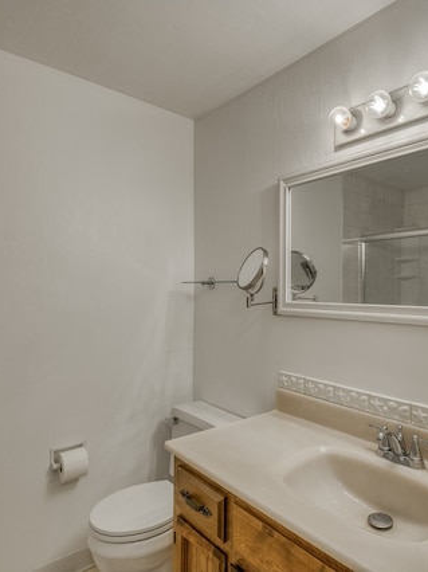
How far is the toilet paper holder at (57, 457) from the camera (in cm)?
175.4
